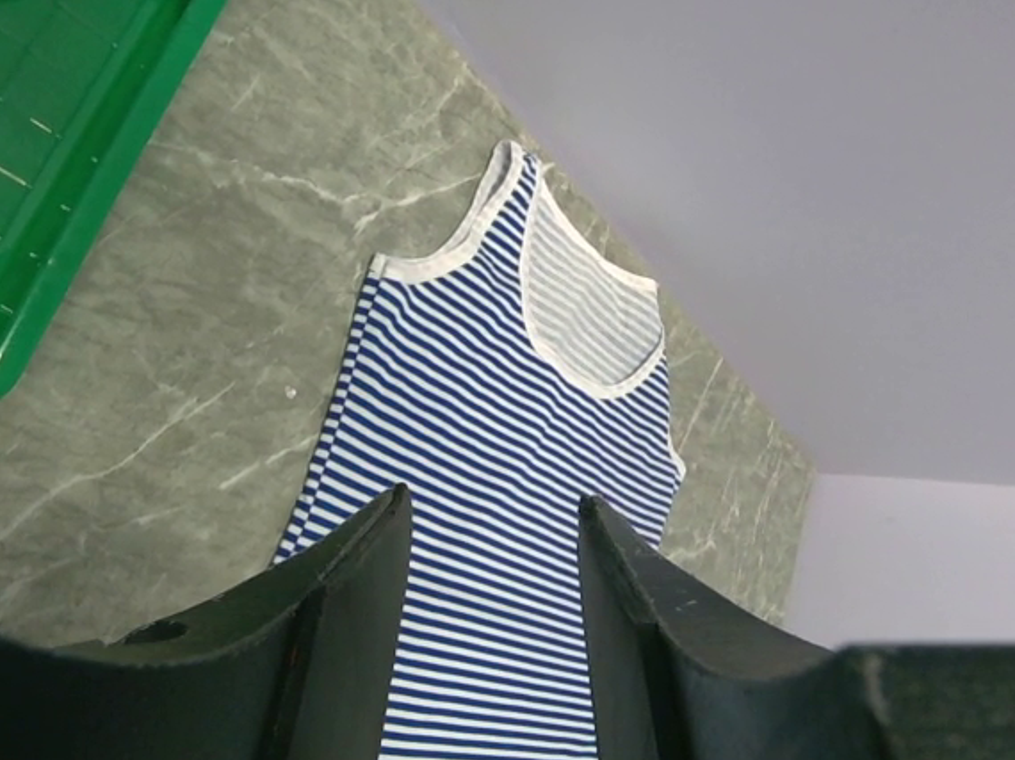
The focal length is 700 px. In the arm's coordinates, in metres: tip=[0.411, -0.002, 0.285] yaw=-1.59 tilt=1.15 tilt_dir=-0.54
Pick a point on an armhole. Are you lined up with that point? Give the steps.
Armhole: at (410, 269)
Where the gripper would land if lowered vertically: (91, 469)
Error right in the picture ≈ 0.183 m
Error up in the picture ≈ 0.130 m
Picture right, in the arm's axes = (cos(yaw), sin(yaw)) = (cos(-1.59), sin(-1.59)) = (-0.019, -1.000)
Picture up, in the arm's axes = (-sin(yaw), cos(yaw)) = (1.000, -0.019)
Move = error right × picture right + error up × picture up = 0.183 × (-0.019, -1.000) + 0.130 × (1.000, -0.019) = (0.127, -0.185) m
Target = tip + move = (0.411, -0.002) + (0.127, -0.185) = (0.538, -0.187) m
Length of the move = √(0.127² + (-0.185)²) = 0.224 m
Lined up (within 0.02 m)? 0.224 ≥ 0.02, so no
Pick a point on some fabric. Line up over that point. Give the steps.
Fabric: at (506, 388)
Where the gripper would land if lowered vertically: (91, 469)
Error right in the picture ≈ 0.279 m
Error up in the picture ≈ 0.057 m
Picture right, in the arm's axes = (cos(yaw), sin(yaw)) = (cos(-1.59), sin(-1.59)) = (-0.019, -1.000)
Picture up, in the arm's axes = (-sin(yaw), cos(yaw)) = (1.000, -0.019)
Move = error right × picture right + error up × picture up = 0.279 × (-0.019, -1.000) + 0.057 × (1.000, -0.019) = (0.052, -0.280) m
Target = tip + move = (0.411, -0.002) + (0.052, -0.280) = (0.463, -0.282) m
Length of the move = √(0.052² + (-0.280)²) = 0.285 m
Lined up before moving (within 0.02 m)? 0.285 ≥ 0.02, so no
